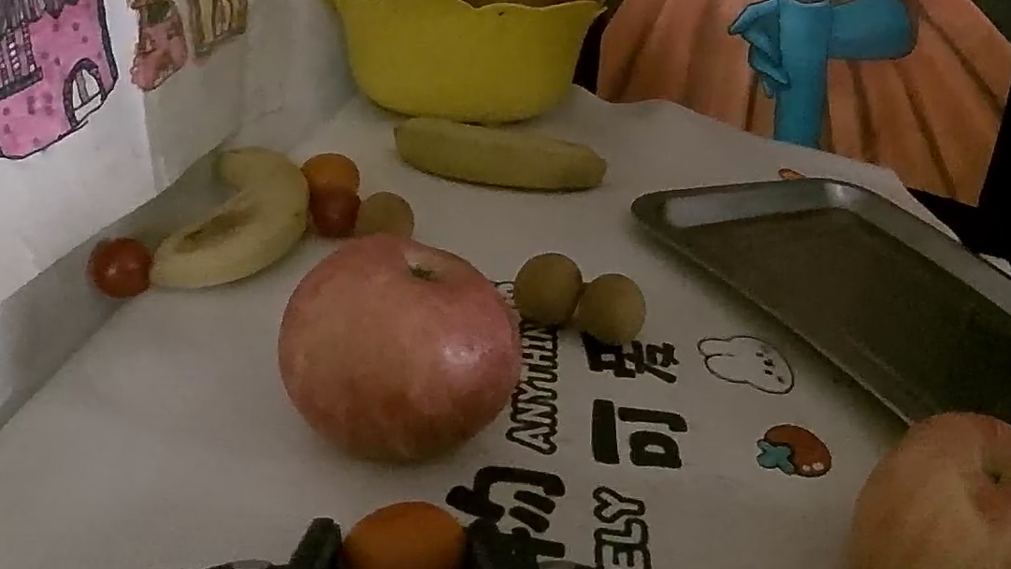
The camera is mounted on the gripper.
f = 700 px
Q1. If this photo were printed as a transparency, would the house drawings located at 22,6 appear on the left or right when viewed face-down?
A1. right

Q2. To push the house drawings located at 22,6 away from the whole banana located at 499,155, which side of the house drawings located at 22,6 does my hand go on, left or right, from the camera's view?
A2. right

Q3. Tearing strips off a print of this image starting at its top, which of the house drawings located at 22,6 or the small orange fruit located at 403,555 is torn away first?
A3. the house drawings

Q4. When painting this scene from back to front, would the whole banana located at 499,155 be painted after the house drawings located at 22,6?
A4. no

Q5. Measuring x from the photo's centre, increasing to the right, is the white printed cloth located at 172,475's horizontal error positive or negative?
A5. negative

